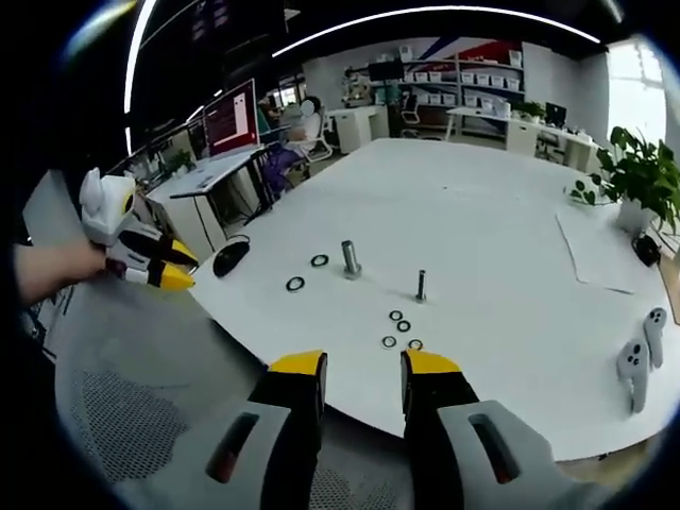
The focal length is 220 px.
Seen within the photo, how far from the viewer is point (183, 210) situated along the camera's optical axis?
1513 mm

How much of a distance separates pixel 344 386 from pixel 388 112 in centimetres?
438.1

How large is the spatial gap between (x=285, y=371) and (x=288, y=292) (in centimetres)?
31.2

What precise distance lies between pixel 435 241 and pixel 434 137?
4.41m

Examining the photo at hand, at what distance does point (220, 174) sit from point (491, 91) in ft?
17.28

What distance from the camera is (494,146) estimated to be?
331.9 centimetres

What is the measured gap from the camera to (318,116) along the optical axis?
6.722 feet

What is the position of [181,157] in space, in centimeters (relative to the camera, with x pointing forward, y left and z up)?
(211.7, 232.6, 128.3)

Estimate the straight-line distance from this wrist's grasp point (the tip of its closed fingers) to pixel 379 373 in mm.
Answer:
153

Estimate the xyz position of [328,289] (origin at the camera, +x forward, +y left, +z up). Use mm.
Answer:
(371, 45, -59)

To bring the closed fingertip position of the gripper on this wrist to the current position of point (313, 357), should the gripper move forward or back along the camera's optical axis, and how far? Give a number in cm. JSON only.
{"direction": "back", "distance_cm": 3.6}

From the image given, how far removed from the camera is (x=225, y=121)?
2.027 feet

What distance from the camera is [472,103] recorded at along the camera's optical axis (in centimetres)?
359.8

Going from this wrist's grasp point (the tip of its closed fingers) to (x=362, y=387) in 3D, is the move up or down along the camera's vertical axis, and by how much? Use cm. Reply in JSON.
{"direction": "down", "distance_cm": 10.6}

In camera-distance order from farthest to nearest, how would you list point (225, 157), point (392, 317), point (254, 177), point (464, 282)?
point (254, 177)
point (225, 157)
point (464, 282)
point (392, 317)

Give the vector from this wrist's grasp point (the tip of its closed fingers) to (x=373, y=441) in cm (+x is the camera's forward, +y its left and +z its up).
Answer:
(5.8, -0.8, -15.3)

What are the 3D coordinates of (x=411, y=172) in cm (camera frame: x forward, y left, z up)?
(69.5, -18.5, 26.9)

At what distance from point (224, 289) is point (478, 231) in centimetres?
54.6

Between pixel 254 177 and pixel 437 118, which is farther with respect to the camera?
pixel 437 118

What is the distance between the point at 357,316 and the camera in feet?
1.05

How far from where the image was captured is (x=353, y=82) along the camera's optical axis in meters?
3.85

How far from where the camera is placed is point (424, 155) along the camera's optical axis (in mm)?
832

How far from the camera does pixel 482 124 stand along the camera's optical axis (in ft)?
12.45

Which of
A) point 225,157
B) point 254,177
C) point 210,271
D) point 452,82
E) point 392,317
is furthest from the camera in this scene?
point 452,82

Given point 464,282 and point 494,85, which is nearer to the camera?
point 464,282

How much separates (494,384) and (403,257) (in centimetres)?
26.3

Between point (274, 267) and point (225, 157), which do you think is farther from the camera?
point (225, 157)
